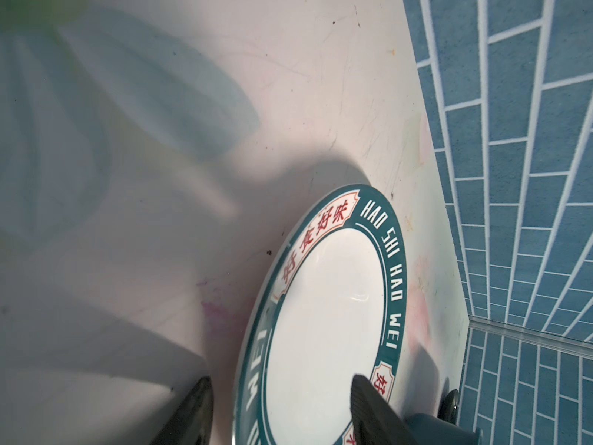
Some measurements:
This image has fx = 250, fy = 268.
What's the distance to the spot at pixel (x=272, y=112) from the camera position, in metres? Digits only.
0.114
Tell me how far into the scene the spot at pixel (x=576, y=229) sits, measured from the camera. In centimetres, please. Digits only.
39.9
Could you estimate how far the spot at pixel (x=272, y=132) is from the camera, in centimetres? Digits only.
11.4
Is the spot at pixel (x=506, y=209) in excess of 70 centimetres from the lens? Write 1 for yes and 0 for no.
0
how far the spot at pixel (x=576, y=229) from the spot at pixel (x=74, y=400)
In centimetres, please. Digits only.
58.4
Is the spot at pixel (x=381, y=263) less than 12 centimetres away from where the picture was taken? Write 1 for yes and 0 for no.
0
